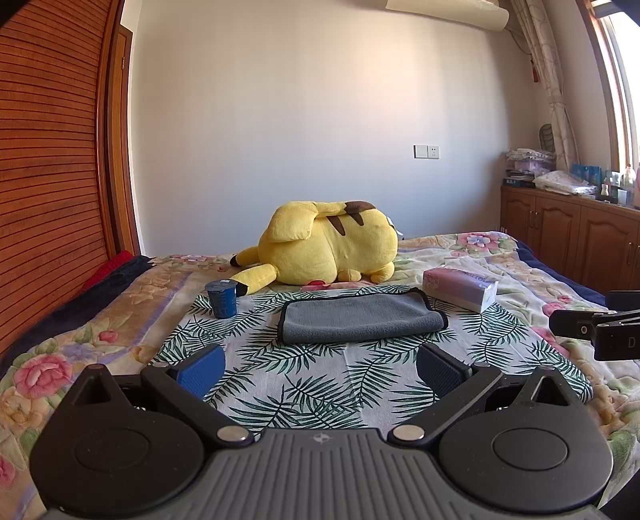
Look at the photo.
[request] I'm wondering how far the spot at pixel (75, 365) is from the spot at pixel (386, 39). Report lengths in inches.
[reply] Estimated: 85.2 in.
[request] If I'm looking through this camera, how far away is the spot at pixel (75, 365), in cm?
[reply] 36.1 cm from the camera.
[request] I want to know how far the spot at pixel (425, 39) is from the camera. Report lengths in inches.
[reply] It's about 56.1 in away.
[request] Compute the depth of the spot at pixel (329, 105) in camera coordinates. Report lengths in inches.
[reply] About 62.6 in.
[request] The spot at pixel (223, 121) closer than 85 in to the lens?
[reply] Yes.
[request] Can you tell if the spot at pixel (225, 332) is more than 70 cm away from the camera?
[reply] No.
